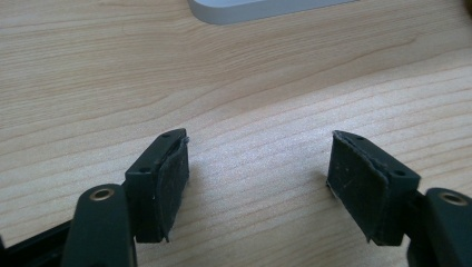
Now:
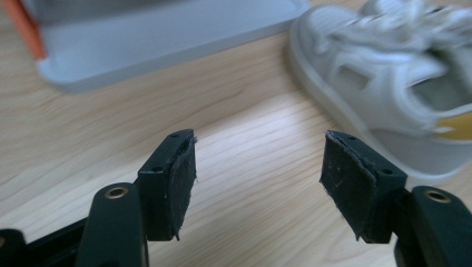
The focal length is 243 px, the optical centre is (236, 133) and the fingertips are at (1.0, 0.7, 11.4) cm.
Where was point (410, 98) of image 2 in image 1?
out of view
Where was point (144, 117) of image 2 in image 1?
[298, 55]
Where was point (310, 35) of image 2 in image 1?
out of view
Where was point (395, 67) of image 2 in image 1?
out of view
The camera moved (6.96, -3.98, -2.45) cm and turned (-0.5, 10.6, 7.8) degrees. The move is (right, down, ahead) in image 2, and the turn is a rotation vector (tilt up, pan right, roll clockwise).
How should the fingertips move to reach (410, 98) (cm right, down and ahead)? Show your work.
Same point in image 1: out of view, so can't triangulate
Estimated depth ~ 12.8 cm
Right of the camera = (x - centre x) * depth / focal length = (410 - 236) * 12.8 / 243 = 9.2 cm
Down from the camera = (y - centre y) * depth / focal length = (98 - 133) * 12.8 / 243 = -1.8 cm
From the fingertips = (right, down, depth) - fingertips = (9.2, -1.8, 12.8) - (1.0, 0.7, 11.4) = (8.2, -2.5, 1.4) cm
Between the fingers? no
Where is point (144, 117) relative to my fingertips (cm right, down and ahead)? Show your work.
Same point in image 1: (298, 55)
Lens distortion: small
Without the rotation = (298, 55) rotated by (0.5, -10.6, -7.8) degrees = (241, 50)
Disparity in x = 241 - 144 = 97 px
Pixels from centre = 241 - 236 = 5 px
Depth = (focal length * move right - pixels from centre * move ahead) / disparity = (243 * 6.96 - 5 * (-2.45)) / 97 = (1691.28 - (-12.25)) / 97 = 1703.53 / 97 = 17.6 cm
Right of the camera = (x - centre x) * depth / focal length = (144 - 236) * 17.6 / 243 = -6.7 cm
Down from the camera = (y - centre y) * depth / focal length = (117 - 133) * 17.6 / 243 = -1.2 cm
From the fingertips = (right, down, depth) - fingertips = (-6.7, -1.2, 17.6) - (1.0, 0.7, 11.4) = (-7.7, -1.9, 6.2) cm
Between the fingers? no
